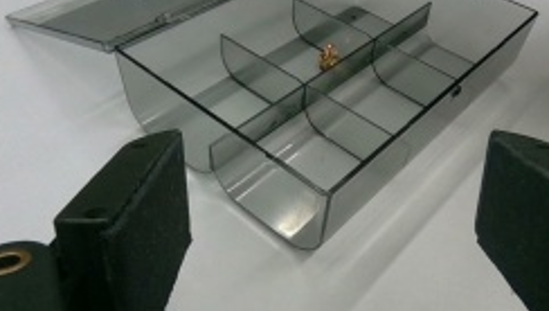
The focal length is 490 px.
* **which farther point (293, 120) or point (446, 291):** Point (293, 120).
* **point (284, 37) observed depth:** 12.0 inches.
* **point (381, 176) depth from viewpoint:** 8.1 inches.
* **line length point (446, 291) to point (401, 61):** 5.0 inches.
